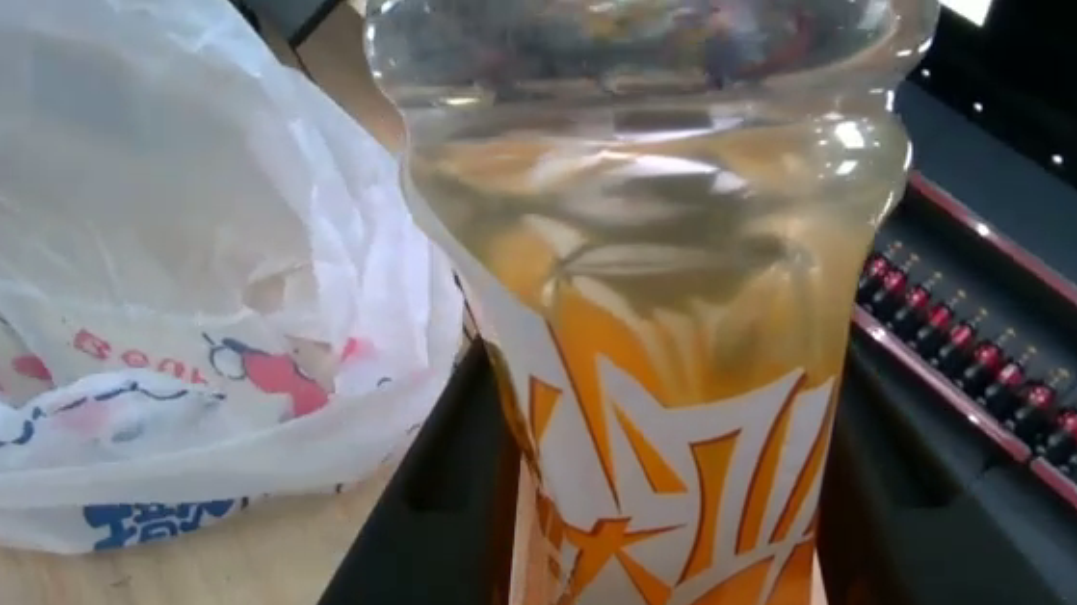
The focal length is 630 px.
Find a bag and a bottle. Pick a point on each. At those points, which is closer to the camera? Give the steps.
Bag: at (230, 299), depth: about 36.2 cm
Bottle: at (910, 315), depth: about 169.8 cm
Compare the depths: 36.2 < 169.8
Closer to the camera: bag
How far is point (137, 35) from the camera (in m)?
0.301
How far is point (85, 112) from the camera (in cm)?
31.3
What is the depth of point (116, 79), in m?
0.311
